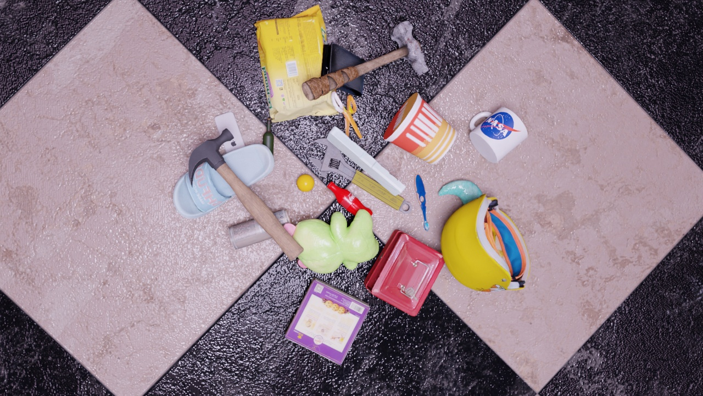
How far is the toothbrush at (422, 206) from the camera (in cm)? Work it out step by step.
Edge pixels: (417, 174), (428, 229)
Physical size across the view ≈ 13.0 cm
Size in the image = √((428 − 417)² + (229 − 174)²) = 56 px
Focal length ≈ 500 px
Distance = focal length × physical size ÷ size in the image = 500 × 13.0 ÷ 56 = 116.1 cm
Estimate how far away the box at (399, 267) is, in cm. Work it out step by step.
Edge pixels: (420, 242), (387, 303)
Physical size across the view ≈ 15.6 cm
Size in the image = √((420 − 387)² + (303 − 242)²) = 69 px
Distance = focal length × physical size ÷ size in the image = 500 × 15.6 ÷ 69 = 113.0 cm
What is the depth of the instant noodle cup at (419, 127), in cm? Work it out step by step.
Edge pixels: (396, 113), (450, 147)
Physical size across the view ≈ 14.3 cm
Size in the image = √((450 − 396)² + (147 − 113)²) = 64 px
Distance = focal length × physical size ÷ size in the image = 500 × 14.3 ÷ 64 = 111.7 cm
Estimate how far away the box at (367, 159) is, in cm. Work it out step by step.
Edge pixels: (329, 131), (401, 192)
Physical size across the view ≈ 20.5 cm
Size in the image = √((401 − 329)² + (192 − 131)²) = 94 px
Distance = focal length × physical size ÷ size in the image = 500 × 20.5 ÷ 94 = 109.0 cm
